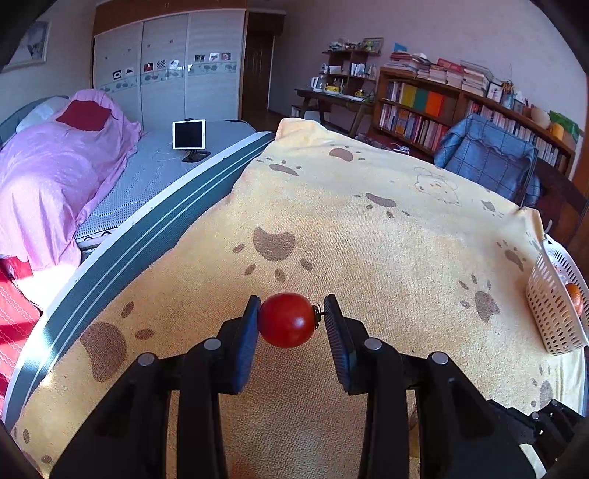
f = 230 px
Could you estimate how far pixel column 276, row 149 is from the camera?
Answer: around 37.0 centimetres
how far pixel column 378, row 274 from pixel column 297, row 160
Answer: around 24.2 centimetres
What distance is pixel column 341, row 94 from the camera at?
Answer: around 178.5 centimetres
Report the depth difference of pixel column 341, row 91 with respect to pixel column 304, row 121.
Answer: around 161.8 centimetres
Answer this for the image: pixel column 378, row 274 closer to the camera than pixel column 297, row 160? Return a boolean.
Answer: true
Depth estimate for pixel column 295, row 149, please.
Answer: around 38.1 centimetres
What distance separates pixel column 276, row 149 from pixel column 341, row 91?
Answer: around 228.9 centimetres
How far is pixel column 304, row 121 from pixel column 295, row 149?
Answer: around 8.3 centimetres
